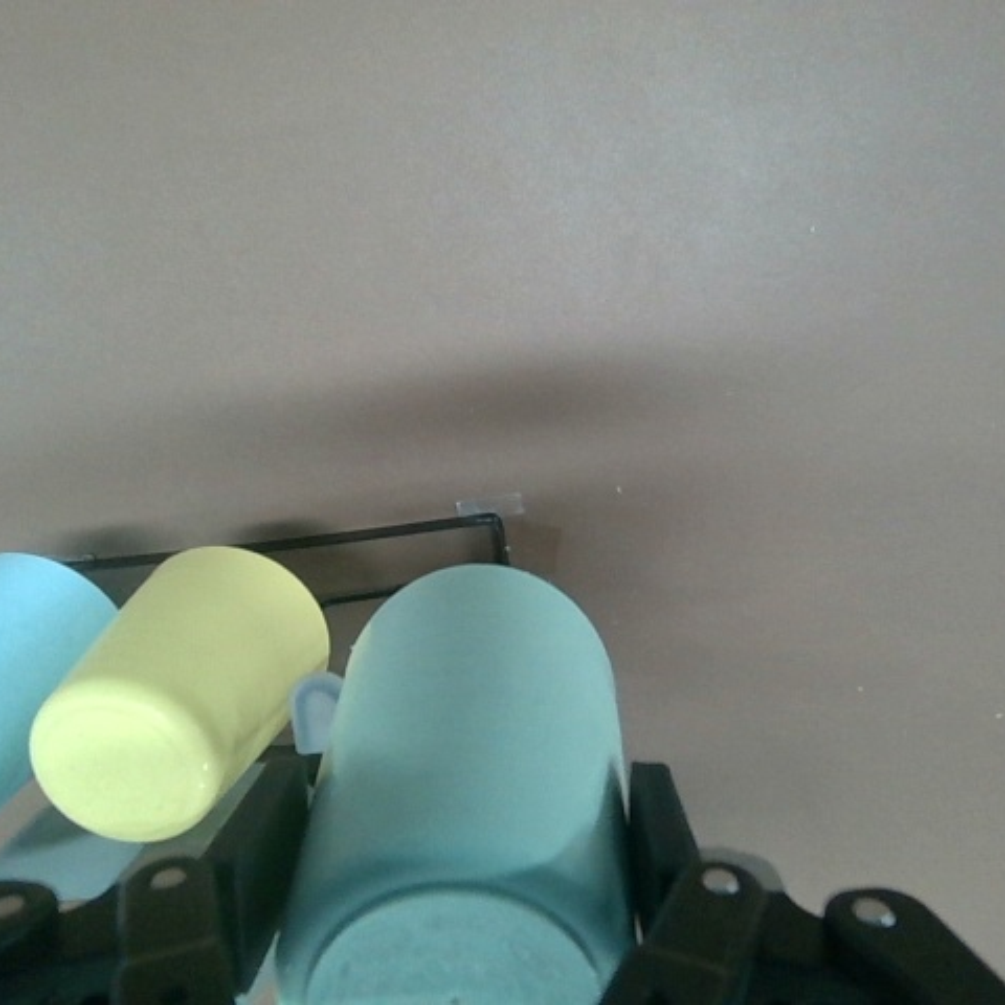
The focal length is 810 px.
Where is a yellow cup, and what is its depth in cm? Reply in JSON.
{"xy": [174, 700], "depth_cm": 23.2}
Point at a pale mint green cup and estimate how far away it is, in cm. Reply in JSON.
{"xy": [463, 878], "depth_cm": 12.4}
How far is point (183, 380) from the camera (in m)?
0.365
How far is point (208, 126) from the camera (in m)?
0.335
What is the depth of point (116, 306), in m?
0.358
